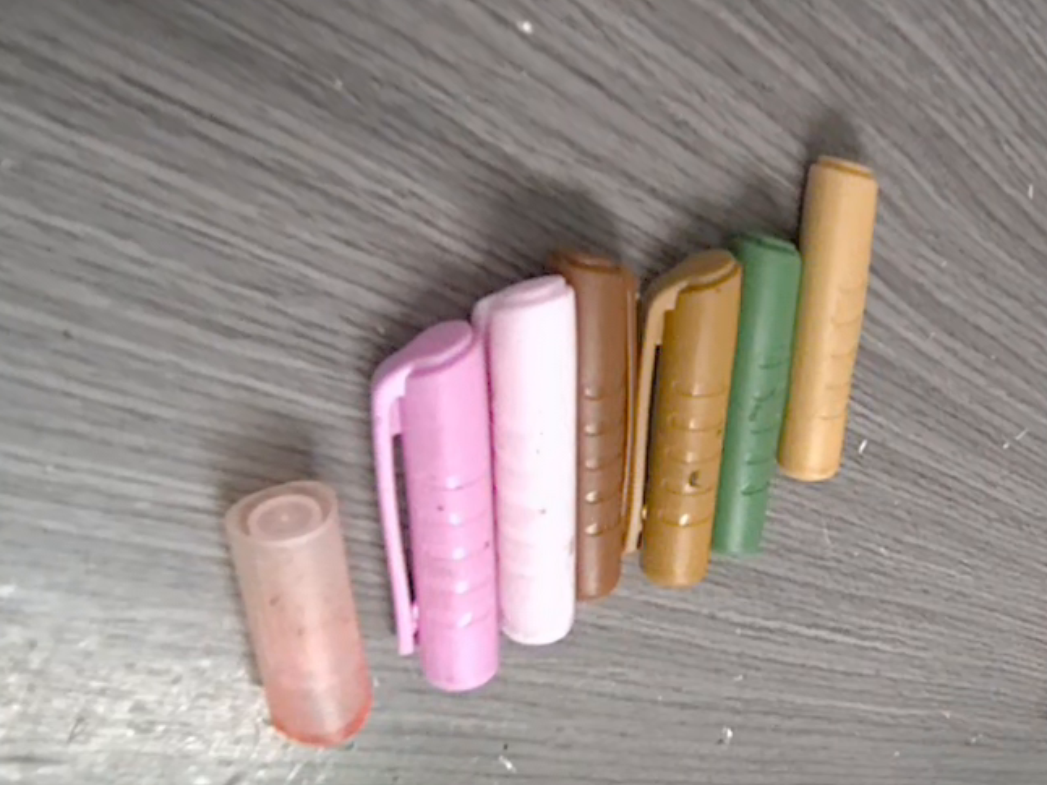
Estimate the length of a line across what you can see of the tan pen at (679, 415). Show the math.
Real size ≈ 5.7 cm
Edge pixels: (661, 584), (697, 255)
Size in pixels = √((697 − 661)² + (584 − 255)²) = 331 px
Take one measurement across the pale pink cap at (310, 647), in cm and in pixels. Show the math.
Real size ≈ 3.8 cm
Edge pixels: (274, 487), (333, 745)
Size in pixels = √((333 − 274)² + (745 − 487)²) = 265 px
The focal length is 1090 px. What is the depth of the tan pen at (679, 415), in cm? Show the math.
Depth = focal length × real size / size in pixels = 1090 × 5.7 / 331 = 18.8 cm
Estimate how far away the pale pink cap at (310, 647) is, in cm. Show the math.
Depth = focal length × real size / size in pixels = 1090 × 3.8 / 265 = 15.6 cm
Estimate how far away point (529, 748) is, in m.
0.217
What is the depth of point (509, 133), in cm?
15.9
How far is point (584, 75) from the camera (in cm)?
16.2
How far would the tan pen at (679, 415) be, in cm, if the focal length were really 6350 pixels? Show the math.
Depth = focal length × real size / size in pixels = 6350 × 5.7 / 331 = 109.4 cm
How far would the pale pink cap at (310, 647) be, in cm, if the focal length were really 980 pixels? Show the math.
Depth = focal length × real size / size in pixels = 980 × 3.8 / 265 = 14.1 cm
